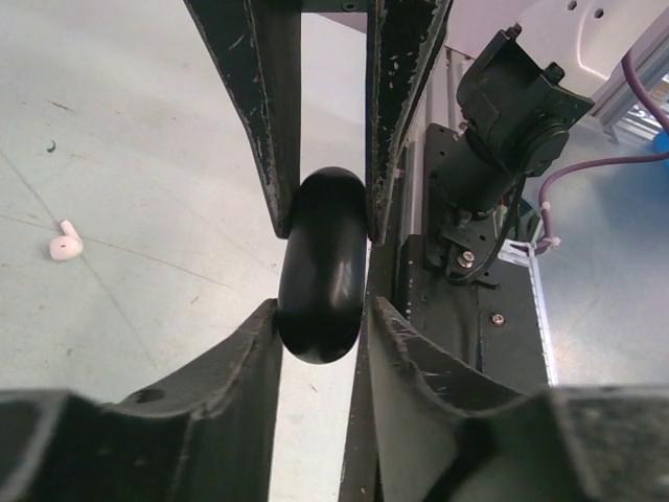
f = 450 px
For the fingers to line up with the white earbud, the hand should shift 16.2cm to the left.
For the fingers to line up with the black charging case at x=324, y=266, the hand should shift 0.1cm to the right.
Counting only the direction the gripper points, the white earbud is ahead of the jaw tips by 10.0cm.
